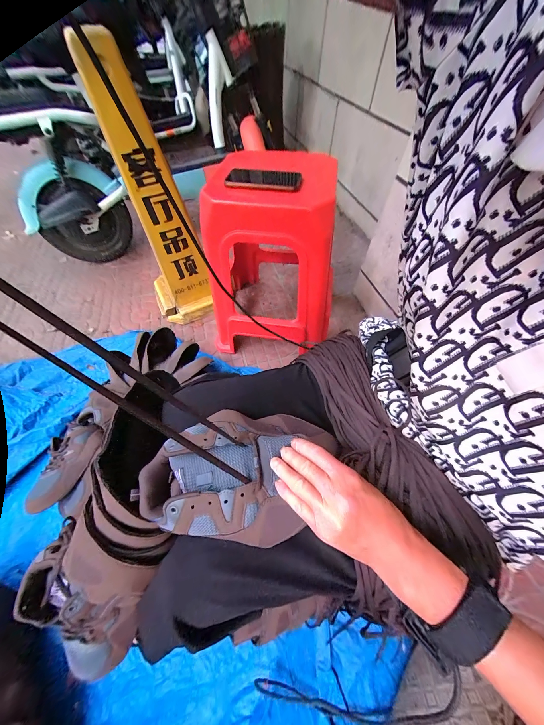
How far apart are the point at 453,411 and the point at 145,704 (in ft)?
2.50

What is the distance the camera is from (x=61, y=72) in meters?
0.94

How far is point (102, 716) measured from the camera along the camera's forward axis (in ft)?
1.37

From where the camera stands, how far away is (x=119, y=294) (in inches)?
40.75

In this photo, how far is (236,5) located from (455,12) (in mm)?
1902

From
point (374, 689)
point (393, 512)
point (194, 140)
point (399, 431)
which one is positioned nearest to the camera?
point (393, 512)

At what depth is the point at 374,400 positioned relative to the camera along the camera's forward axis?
317 millimetres

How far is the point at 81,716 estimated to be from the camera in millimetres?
407

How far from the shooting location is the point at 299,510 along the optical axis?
21.5 centimetres

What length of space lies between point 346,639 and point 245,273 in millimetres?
1072

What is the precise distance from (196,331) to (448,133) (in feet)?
2.87

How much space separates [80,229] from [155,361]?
761 millimetres

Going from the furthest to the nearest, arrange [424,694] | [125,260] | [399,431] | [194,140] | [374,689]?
[194,140] > [125,260] > [374,689] > [424,694] > [399,431]

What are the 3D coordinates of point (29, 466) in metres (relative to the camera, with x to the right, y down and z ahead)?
(-0.676, 0.289, 0.649)

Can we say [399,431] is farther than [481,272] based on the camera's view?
Yes

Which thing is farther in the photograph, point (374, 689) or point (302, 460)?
point (374, 689)

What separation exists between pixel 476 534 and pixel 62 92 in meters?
2.06

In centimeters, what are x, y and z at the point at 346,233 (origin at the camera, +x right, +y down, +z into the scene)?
(39.3, -68.0, 122.6)

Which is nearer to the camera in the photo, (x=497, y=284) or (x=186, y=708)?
(x=497, y=284)

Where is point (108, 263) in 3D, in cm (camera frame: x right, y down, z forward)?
(-78.1, -47.4, 111.5)

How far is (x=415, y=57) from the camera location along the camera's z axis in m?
0.13

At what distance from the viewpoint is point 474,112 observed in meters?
0.12

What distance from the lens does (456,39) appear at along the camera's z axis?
11.9 centimetres
